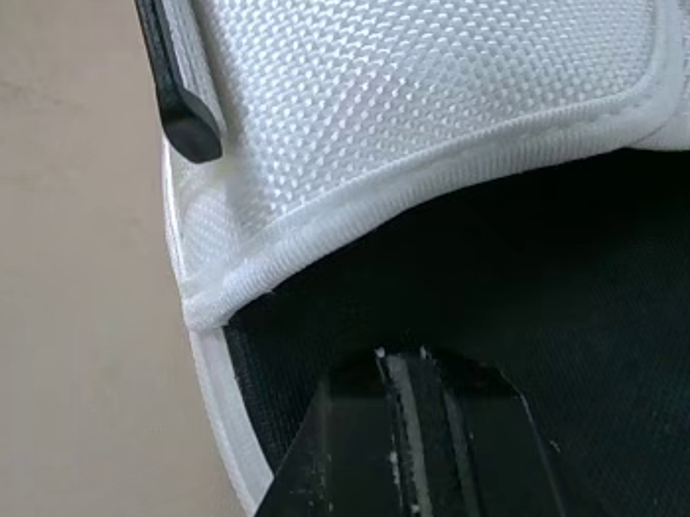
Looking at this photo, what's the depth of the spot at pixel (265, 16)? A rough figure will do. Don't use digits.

Ten centimetres

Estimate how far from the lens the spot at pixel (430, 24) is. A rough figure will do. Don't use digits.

Nine centimetres

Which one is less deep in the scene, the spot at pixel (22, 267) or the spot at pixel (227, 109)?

The spot at pixel (227, 109)

